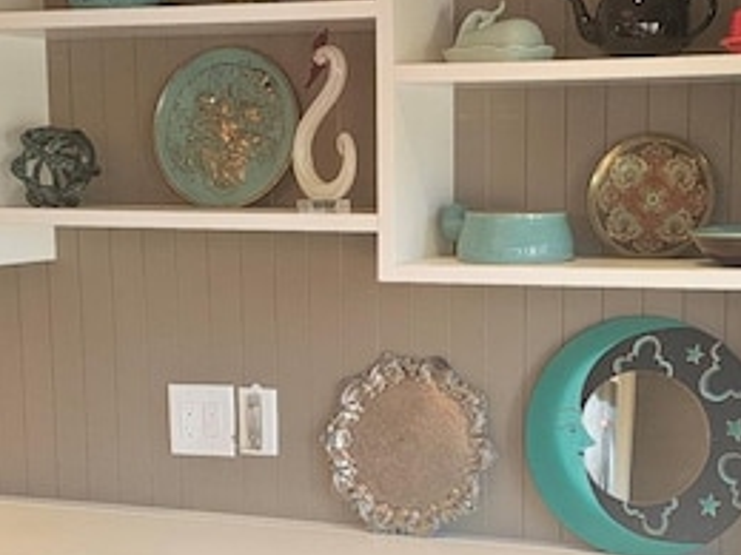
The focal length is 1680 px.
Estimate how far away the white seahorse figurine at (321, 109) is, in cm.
280.9
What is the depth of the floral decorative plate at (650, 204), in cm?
270.5
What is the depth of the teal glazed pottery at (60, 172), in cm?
293.9
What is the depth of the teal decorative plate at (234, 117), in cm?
294.7
